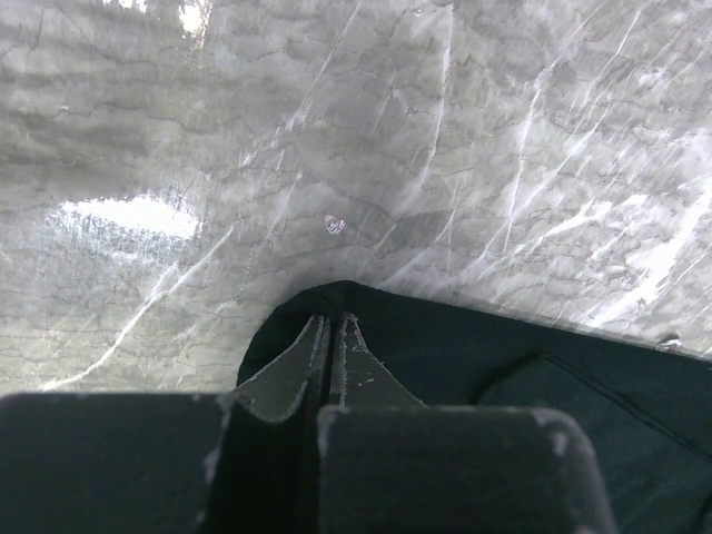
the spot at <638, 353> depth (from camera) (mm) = 206
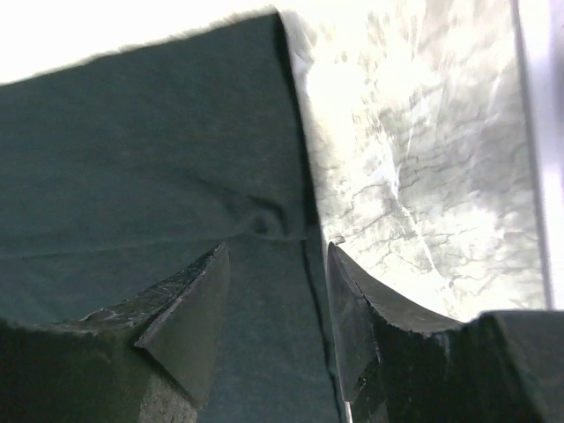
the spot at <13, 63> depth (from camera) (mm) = 195
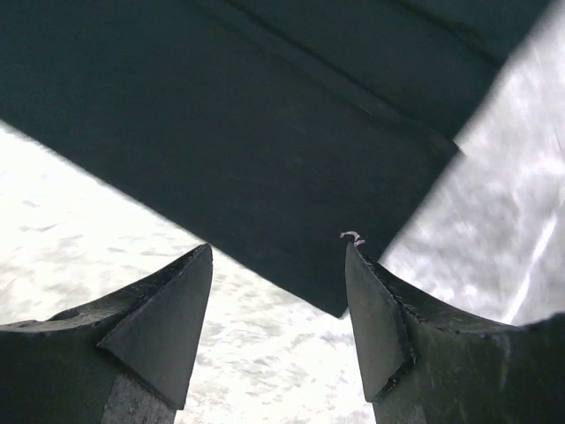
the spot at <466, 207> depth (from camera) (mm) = 217
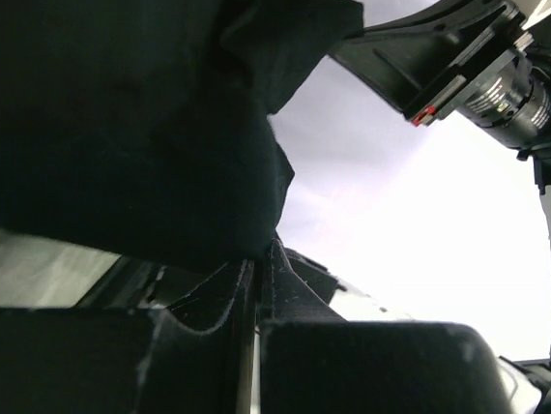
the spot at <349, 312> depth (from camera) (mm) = 301
